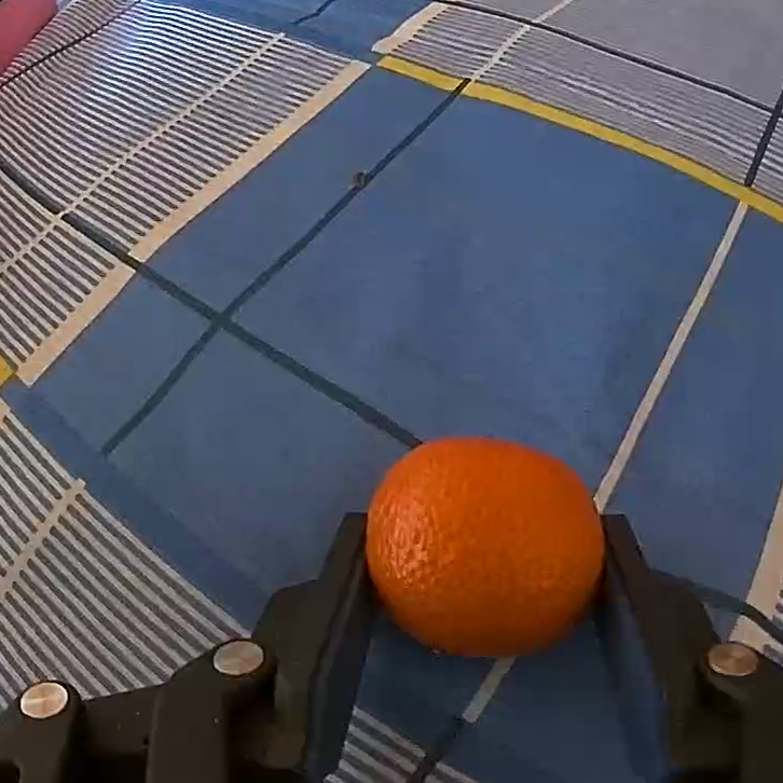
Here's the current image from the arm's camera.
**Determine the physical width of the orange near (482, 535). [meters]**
0.036

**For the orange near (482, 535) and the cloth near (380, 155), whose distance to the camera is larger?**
cloth

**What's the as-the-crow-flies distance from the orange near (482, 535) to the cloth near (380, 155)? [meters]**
0.129

